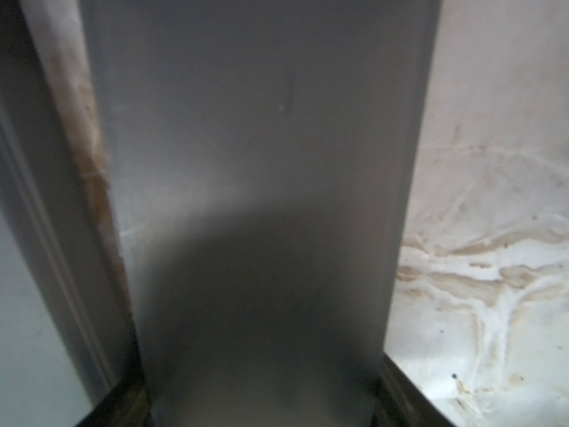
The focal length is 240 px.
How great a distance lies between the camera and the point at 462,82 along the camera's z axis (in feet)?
0.26

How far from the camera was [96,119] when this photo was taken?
6.8 cm

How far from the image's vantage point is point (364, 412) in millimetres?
86

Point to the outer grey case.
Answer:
(262, 147)

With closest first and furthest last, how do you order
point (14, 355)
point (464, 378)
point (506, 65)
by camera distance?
point (14, 355) → point (506, 65) → point (464, 378)

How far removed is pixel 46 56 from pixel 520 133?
0.15 meters

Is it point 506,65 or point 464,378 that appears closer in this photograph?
point 506,65

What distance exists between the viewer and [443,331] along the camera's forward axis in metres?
0.11

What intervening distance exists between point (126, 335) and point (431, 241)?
11.6 centimetres

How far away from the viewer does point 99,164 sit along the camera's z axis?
7.1 cm

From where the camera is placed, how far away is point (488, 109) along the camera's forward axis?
8.2cm

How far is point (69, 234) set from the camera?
0.207 feet

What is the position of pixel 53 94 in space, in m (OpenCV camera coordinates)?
(-0.067, -0.032, 0.064)

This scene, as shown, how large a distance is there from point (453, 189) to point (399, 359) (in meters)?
0.07

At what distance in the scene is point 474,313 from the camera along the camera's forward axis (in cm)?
10.5

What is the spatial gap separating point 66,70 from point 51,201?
0.04 m

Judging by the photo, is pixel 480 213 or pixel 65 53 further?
pixel 480 213

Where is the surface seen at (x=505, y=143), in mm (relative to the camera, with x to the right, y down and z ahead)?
(73, -22, 86)
